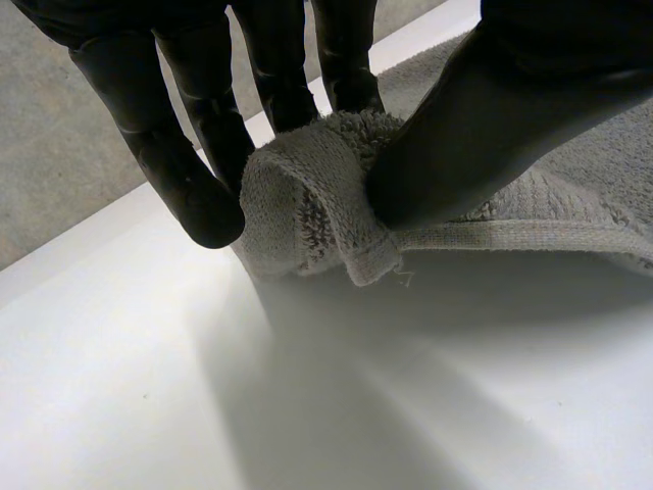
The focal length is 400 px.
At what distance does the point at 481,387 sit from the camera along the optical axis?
155 millimetres

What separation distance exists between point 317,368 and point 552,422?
0.099 metres

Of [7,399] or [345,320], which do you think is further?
[7,399]

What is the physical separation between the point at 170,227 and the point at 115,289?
89 millimetres

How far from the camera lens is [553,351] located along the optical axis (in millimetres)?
155

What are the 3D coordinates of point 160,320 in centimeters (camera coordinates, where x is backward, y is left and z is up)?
(-27.9, 11.7, -5.0)

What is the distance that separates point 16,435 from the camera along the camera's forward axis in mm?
243

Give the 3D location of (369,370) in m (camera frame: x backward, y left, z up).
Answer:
(-0.180, -0.019, -0.055)

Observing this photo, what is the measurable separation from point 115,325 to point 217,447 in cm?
16.3

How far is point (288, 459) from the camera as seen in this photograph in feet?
0.532

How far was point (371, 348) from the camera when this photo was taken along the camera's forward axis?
0.620 feet

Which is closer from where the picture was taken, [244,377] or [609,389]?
[609,389]

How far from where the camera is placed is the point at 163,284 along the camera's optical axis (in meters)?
0.318

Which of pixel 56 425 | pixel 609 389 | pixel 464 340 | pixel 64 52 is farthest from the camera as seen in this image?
pixel 64 52

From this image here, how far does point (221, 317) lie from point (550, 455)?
18.7 centimetres

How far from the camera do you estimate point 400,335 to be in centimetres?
18.9

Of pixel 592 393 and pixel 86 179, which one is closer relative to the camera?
pixel 592 393

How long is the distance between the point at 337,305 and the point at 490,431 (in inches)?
3.95

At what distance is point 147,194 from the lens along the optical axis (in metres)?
0.542

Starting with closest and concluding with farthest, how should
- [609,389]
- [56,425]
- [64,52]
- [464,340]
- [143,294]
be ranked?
1. [609,389]
2. [464,340]
3. [56,425]
4. [143,294]
5. [64,52]

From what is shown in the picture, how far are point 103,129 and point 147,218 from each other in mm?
193

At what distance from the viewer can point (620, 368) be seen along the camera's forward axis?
14.1 centimetres

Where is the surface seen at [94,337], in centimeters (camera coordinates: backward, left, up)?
(-29.5, 17.3, -6.6)
